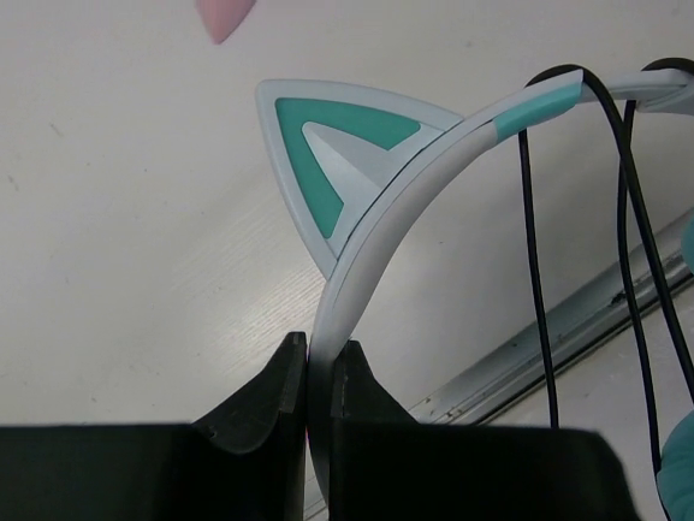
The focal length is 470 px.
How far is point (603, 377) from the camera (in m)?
0.353
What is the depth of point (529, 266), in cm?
35.6
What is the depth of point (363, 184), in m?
0.119
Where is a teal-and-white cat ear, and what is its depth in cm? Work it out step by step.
Pixel: (339, 138)
Endpoints: (260, 84), (383, 188)
Apparent span = √((383 − 260)² + (188 − 84)²) = 161 px
Physical span ≈ 4.0 cm
Depth = focal length × physical span / apparent span = 470 × 4.0 / 161 = 11.7 cm
